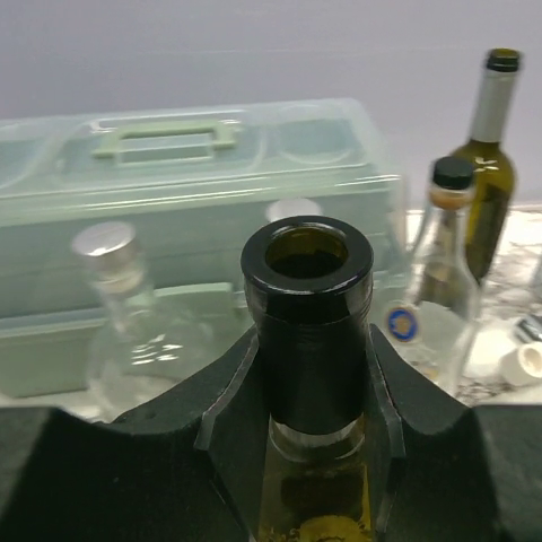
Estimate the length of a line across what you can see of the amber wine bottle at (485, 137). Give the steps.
True span: about 21.7 cm
Opposite edges: (479, 282), (489, 52)
Span in pixels = sqrt((489 - 479)^2 + (282 - 52)^2) = 230 px
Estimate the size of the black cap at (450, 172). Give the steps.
True span: about 2.5 cm
Opposite edges: (433, 170), (473, 176)
Span in pixels = sqrt((473 - 433)^2 + (176 - 170)^2) = 40 px
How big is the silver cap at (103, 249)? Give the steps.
True span: about 3.0 cm
Opposite edges: (79, 257), (135, 240)
Span in pixels = sqrt((135 - 79)^2 + (257 - 240)^2) = 59 px
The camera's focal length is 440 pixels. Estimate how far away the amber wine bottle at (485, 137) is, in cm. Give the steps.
Depth = focal length * true span / span in pixels = 440 * 21.7 / 230 = 41.5 cm
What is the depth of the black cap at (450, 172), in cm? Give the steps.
Depth = focal length * true span / span in pixels = 440 * 2.5 / 40 = 27.5 cm
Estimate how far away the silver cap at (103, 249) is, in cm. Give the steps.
Depth = focal length * true span / span in pixels = 440 * 3.0 / 59 = 22.4 cm
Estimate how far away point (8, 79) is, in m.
0.520
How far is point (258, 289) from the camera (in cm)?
9.6
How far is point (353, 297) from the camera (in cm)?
9.8
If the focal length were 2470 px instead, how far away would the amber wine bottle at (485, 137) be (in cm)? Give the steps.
Depth = focal length * true span / span in pixels = 2470 * 21.7 / 230 = 233.0 cm
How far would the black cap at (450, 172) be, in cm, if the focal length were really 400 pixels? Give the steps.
Depth = focal length * true span / span in pixels = 400 * 2.5 / 40 = 25.0 cm
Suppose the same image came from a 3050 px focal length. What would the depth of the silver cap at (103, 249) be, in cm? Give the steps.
Depth = focal length * true span / span in pixels = 3050 * 3.0 / 59 = 155.1 cm
